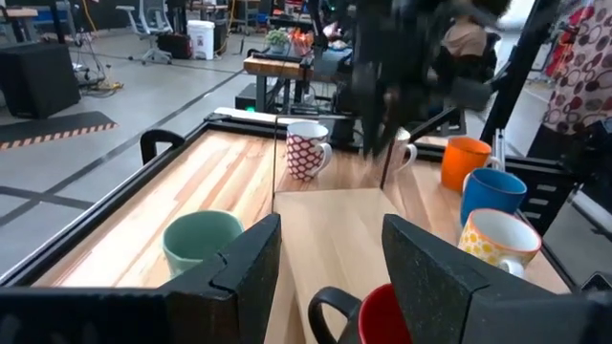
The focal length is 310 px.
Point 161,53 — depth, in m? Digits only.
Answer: 5.29
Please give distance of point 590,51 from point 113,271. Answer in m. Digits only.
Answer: 3.10
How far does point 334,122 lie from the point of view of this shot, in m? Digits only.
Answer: 0.85
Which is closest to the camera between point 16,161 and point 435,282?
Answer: point 435,282
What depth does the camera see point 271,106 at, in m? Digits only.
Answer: 2.20
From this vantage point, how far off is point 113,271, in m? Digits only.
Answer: 0.41
